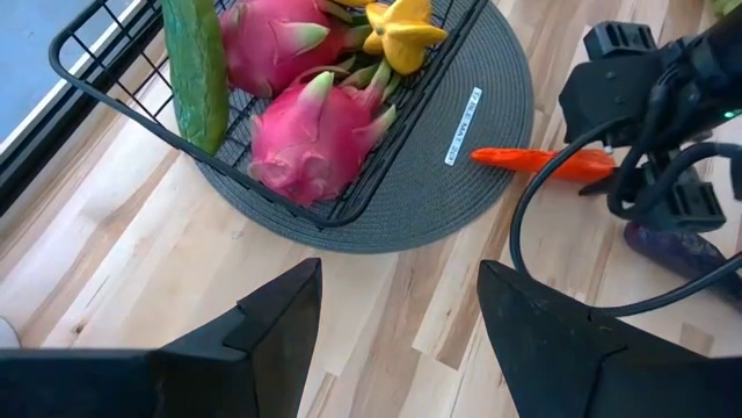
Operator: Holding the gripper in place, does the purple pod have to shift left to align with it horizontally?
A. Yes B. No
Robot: A
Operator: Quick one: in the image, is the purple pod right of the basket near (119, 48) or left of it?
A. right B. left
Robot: A
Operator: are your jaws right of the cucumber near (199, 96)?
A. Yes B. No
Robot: A
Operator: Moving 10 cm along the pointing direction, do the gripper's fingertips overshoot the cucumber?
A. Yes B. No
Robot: B
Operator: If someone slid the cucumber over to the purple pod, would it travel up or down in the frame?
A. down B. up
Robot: A
